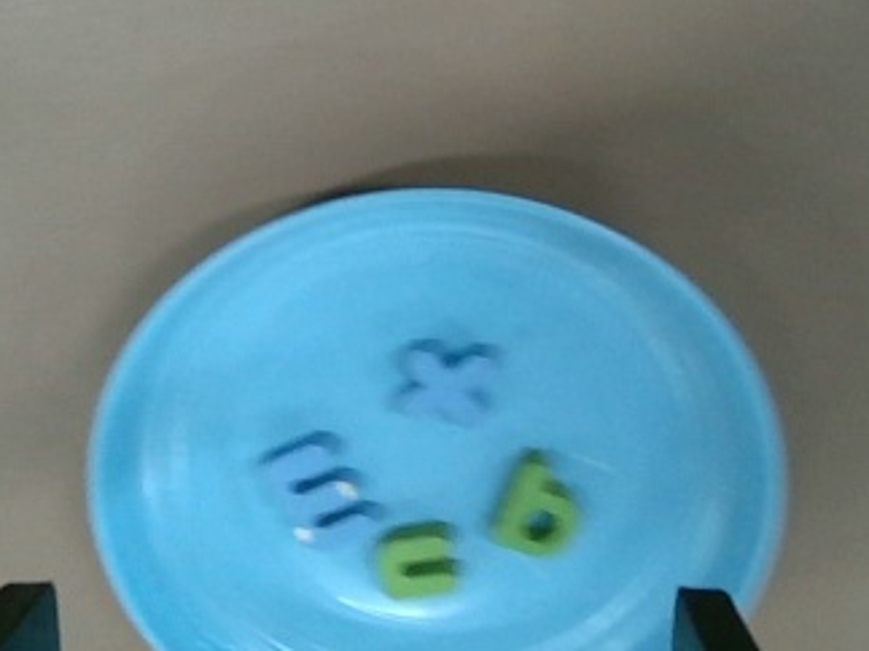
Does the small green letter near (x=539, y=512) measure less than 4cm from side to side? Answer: yes
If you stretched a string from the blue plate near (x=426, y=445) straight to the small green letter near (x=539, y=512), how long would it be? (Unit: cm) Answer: 4.3cm
